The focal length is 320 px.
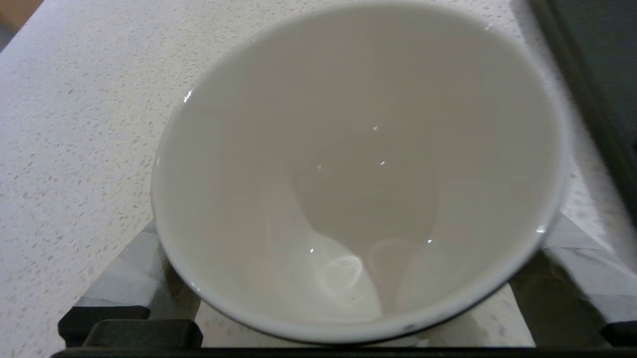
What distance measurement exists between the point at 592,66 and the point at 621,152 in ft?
0.21

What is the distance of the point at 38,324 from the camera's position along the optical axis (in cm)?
18.2

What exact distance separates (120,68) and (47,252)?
186 millimetres

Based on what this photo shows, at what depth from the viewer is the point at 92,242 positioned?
205 millimetres

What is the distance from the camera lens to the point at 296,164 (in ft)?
0.47

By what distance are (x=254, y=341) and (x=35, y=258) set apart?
0.17 meters

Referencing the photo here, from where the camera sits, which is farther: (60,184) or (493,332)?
(60,184)

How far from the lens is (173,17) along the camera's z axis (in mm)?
338

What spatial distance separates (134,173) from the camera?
9.01 inches

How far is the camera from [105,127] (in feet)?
0.87

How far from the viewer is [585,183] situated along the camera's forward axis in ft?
0.51

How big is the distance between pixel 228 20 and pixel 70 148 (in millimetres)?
180

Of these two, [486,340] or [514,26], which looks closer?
[486,340]

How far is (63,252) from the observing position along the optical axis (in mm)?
205

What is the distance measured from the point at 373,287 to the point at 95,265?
16.6 centimetres

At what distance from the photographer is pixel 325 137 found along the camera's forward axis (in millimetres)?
142

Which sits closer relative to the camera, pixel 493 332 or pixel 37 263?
pixel 493 332

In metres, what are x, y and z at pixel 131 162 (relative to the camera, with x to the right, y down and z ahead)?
(-0.137, -0.017, 0.236)

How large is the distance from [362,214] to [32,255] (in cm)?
21.7

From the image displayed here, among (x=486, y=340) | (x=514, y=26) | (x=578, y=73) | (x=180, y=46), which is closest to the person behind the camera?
(x=486, y=340)

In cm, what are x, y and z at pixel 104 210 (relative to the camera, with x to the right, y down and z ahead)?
(-14.4, 1.7, 21.7)

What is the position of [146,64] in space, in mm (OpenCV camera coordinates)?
(-163, -114, 303)

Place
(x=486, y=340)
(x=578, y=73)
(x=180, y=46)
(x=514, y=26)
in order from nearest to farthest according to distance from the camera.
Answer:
(x=486, y=340) < (x=578, y=73) < (x=514, y=26) < (x=180, y=46)
